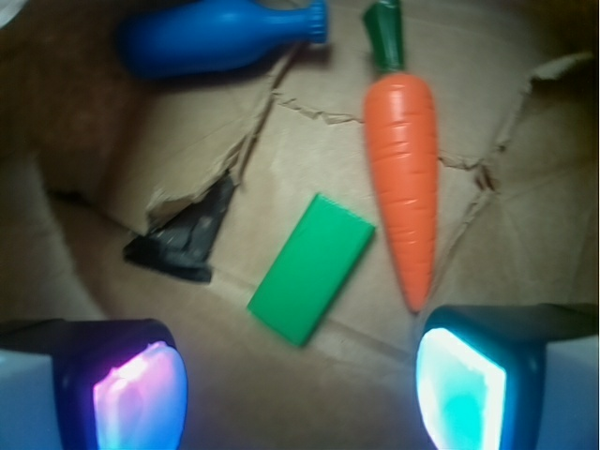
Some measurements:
Q: Point [352, 62] — depth? Measure in centimeters.
A: 14.9 cm
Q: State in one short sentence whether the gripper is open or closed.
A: The gripper is open.
Q: distance from camera to the green block located at [311, 268]? Measure in centimeters.
A: 12.9 cm
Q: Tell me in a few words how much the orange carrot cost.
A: Can't tell from the photo.
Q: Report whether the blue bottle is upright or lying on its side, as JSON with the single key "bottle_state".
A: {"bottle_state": "lying on its side"}
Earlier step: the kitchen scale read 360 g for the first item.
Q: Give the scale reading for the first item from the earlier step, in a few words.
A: 360 g
